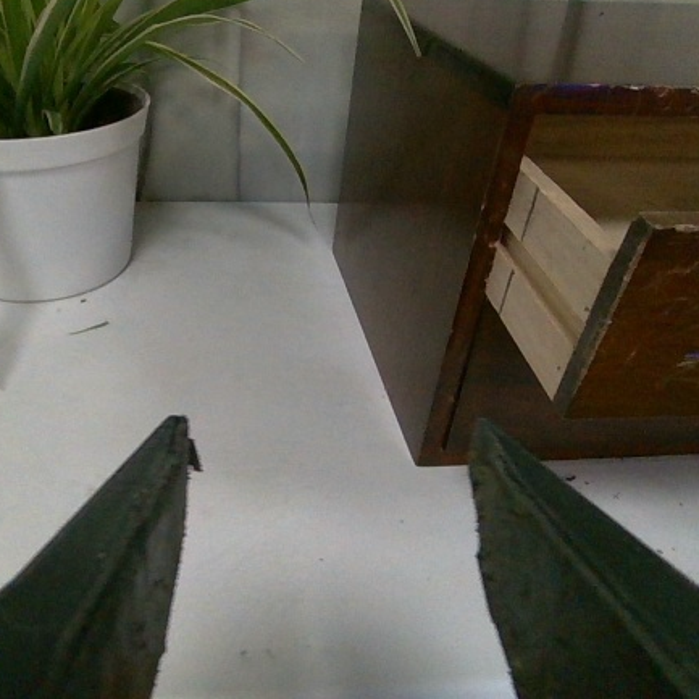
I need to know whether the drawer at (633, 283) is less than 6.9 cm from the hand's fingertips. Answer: no
